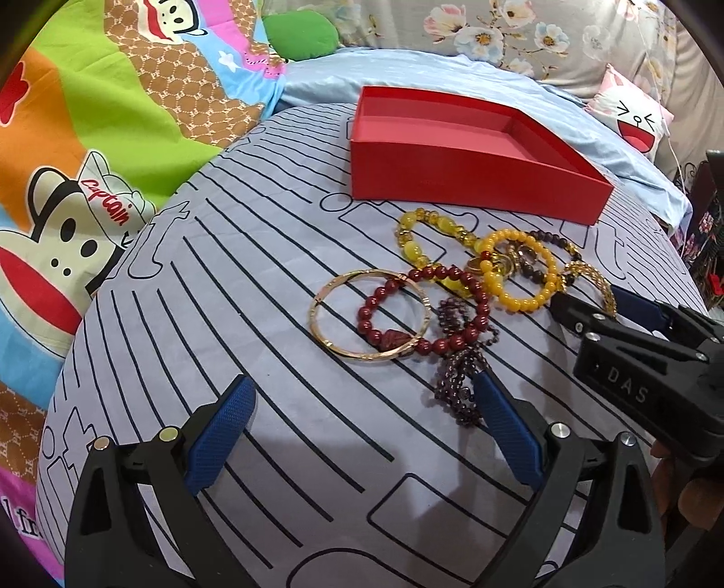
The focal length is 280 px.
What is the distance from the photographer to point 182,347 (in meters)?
0.130

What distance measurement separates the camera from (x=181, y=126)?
28.3 centimetres

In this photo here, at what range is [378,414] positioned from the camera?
0.114 m

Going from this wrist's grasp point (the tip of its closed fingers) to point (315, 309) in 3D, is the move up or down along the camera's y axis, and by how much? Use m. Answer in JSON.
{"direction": "up", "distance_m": 0.027}

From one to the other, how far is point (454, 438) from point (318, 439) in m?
0.059

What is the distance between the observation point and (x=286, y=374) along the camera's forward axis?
0.412 feet

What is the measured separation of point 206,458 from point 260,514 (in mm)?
43

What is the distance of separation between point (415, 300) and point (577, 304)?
0.312 feet

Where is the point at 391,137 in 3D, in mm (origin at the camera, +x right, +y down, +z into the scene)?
(34, -183, 288)

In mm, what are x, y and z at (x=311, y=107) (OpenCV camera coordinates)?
(-86, -314, 388)

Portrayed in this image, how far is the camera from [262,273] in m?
0.163

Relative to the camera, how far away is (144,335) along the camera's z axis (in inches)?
5.20

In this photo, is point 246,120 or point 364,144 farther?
point 246,120

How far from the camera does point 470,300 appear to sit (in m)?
0.153

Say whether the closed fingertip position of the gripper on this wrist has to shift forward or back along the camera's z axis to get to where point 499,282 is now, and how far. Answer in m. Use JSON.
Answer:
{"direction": "forward", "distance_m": 0.020}

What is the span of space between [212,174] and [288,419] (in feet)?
0.846

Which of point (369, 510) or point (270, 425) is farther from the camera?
point (270, 425)

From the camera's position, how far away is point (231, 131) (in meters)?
0.330

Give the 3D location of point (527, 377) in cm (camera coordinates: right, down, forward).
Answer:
(8.6, 4.4, 12.2)

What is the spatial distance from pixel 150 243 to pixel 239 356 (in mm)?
143

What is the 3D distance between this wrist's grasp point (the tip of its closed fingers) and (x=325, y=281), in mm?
56

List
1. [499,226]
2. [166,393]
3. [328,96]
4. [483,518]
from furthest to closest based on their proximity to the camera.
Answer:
[328,96], [499,226], [166,393], [483,518]

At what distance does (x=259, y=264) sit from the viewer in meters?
0.167

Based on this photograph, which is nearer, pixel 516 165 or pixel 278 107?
pixel 516 165

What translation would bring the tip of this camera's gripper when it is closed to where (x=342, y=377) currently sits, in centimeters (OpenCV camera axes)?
(-0.9, 0.4, -0.5)

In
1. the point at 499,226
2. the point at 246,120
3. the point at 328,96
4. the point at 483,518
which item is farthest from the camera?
the point at 328,96

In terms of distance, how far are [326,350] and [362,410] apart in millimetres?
35
